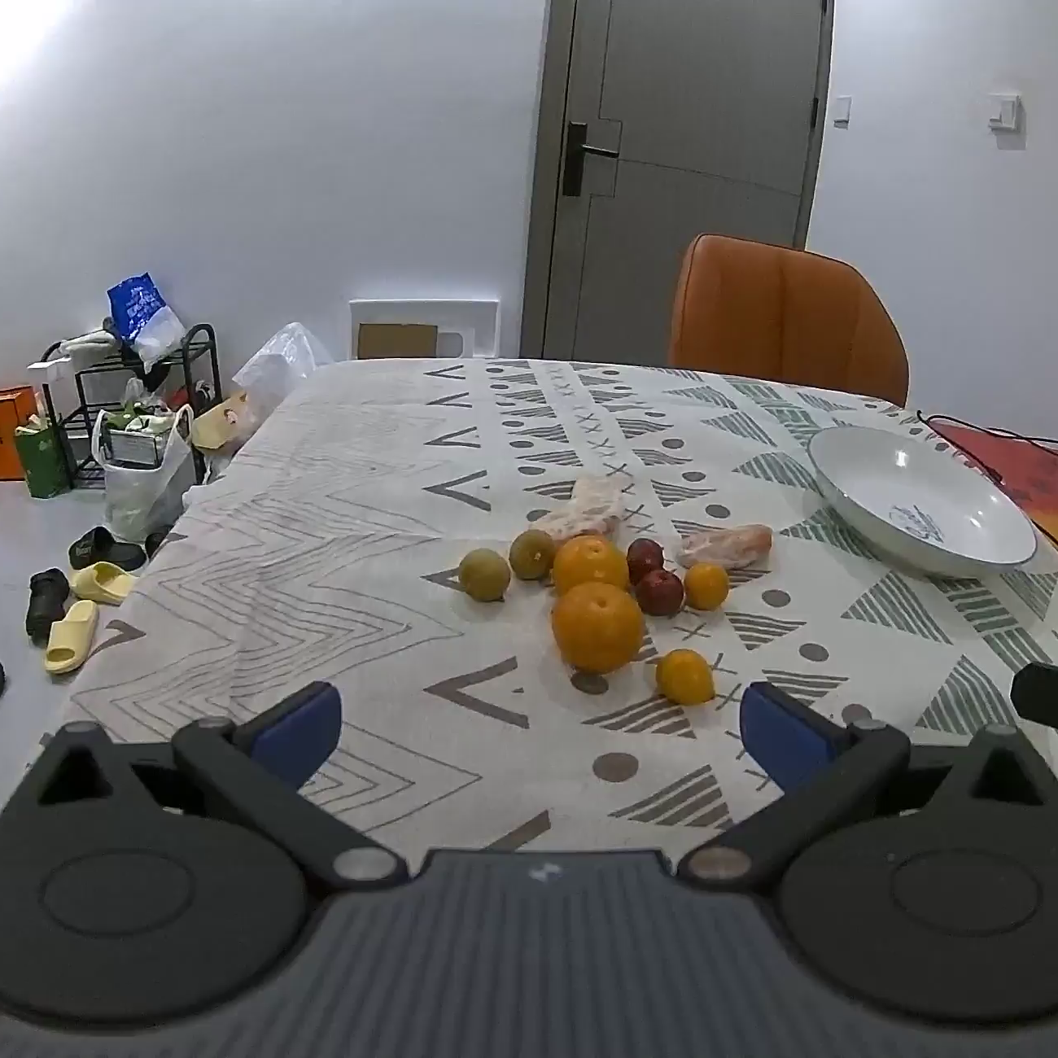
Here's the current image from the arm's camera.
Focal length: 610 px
### Should the operator aim the camera further right or left to frame the white bowl at (909, 497) in the middle?
right

### Suppose a half-photo thumbnail must include the part of the white bowl at (909, 497). Which half, left or right, should it show?
right

